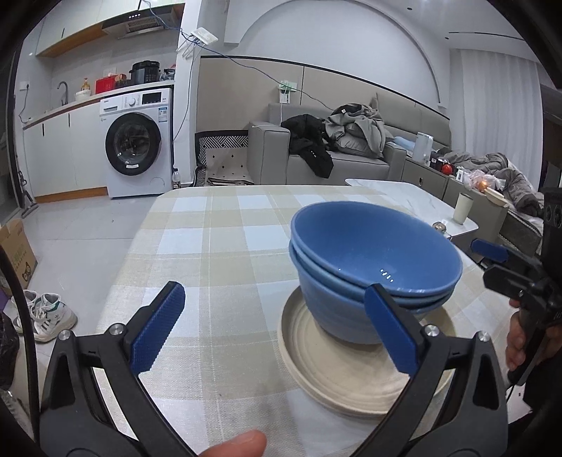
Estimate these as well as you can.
1. How far away from the viewer does point (282, 46) sit?
A) 1.86 m
B) 0.87 m
A) 1.86 m
2. What is the distance between the camera and point (130, 66)?
A) 0.73 m
B) 1.47 m
C) 2.99 m
B) 1.47 m
3. Next, the distance between point (300, 40) and point (282, 46).
A) 0.13 m
B) 0.24 m
B) 0.24 m
4. Where along the depth axis is point (237, 343), counting from the camera?
A) 0.24 m
B) 0.11 m
A) 0.24 m
5. Measured from the camera, is point (161, 245) farther than point (274, 383)?
A) No
B) Yes
B) Yes
